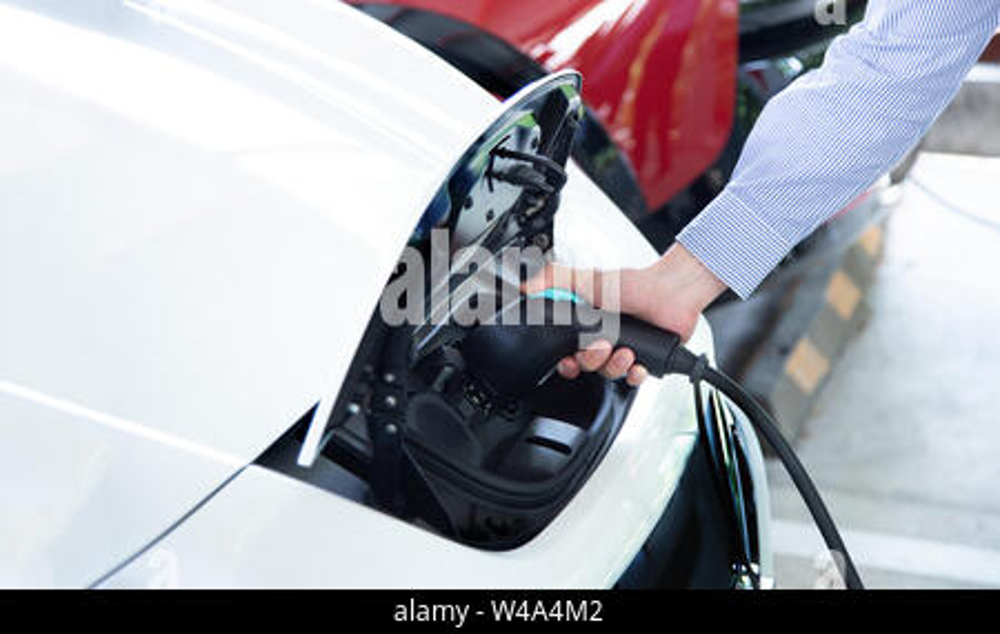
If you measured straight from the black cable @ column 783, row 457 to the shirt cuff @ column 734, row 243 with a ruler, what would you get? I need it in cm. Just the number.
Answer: 20
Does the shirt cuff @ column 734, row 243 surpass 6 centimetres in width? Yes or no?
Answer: Yes
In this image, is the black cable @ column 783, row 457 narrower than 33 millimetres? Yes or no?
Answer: Yes
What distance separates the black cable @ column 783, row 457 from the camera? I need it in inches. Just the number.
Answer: 77
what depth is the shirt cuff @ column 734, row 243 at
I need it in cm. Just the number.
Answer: 201
